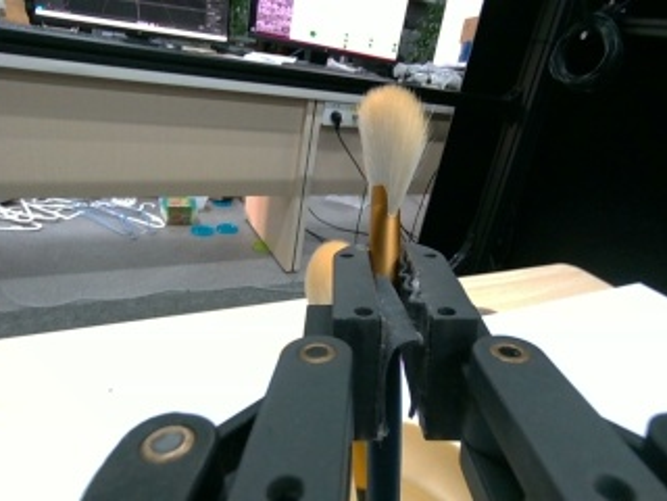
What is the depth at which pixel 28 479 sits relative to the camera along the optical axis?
0.23 metres

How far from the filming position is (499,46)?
122.8 cm

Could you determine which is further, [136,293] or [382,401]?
[136,293]

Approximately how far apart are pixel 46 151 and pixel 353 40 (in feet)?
3.76

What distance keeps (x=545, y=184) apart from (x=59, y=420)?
132.2 cm

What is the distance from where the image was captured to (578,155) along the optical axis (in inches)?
47.31

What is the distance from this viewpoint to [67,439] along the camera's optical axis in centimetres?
25.1

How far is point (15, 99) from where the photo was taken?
4.003ft

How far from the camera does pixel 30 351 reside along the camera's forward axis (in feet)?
1.09

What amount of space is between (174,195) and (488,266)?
107.0 centimetres

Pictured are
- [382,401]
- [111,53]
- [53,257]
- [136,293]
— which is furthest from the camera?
[53,257]

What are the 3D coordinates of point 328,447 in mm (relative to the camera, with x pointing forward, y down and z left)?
(53, 23, 1)

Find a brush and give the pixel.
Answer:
(386, 157)

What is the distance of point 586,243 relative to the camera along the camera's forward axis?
3.921 feet

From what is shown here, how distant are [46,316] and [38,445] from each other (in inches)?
53.76

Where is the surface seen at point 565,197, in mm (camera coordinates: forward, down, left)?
(1241, -149, -652)

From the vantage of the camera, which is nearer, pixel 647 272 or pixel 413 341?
pixel 413 341

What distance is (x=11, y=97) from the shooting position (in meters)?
1.21
